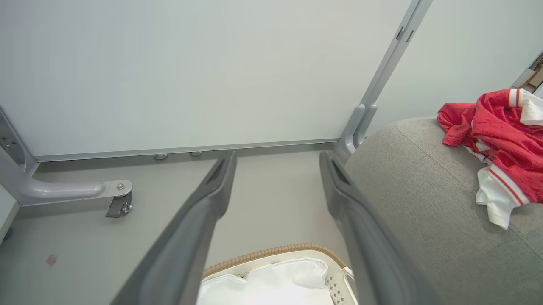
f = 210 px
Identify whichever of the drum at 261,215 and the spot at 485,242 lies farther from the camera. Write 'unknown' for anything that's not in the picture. unknown
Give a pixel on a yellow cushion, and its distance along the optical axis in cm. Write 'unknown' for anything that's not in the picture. unknown
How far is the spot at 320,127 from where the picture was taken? about 75.8 cm
